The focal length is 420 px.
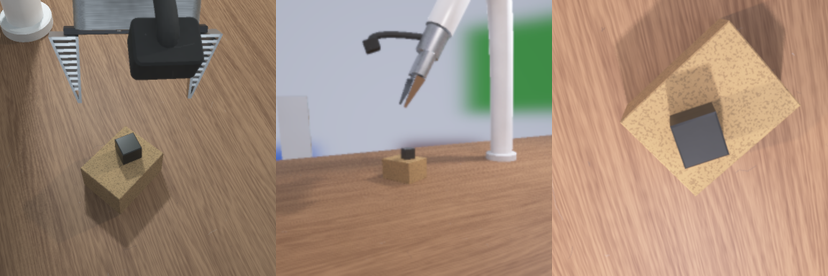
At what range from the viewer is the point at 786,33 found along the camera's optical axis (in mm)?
279

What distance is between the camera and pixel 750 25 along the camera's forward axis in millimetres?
276

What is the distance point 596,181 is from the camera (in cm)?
30.3

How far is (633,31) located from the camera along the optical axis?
0.899ft

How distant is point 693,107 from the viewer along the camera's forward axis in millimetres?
241

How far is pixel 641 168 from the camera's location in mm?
302

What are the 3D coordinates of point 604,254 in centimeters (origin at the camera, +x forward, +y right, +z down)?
(32.1, -6.4, 8.8)

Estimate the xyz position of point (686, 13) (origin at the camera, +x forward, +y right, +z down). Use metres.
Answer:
(0.272, -0.002, -0.080)

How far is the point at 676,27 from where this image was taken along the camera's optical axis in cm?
27.4

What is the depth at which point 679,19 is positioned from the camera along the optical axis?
273 mm

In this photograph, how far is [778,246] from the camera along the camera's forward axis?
0.327 metres
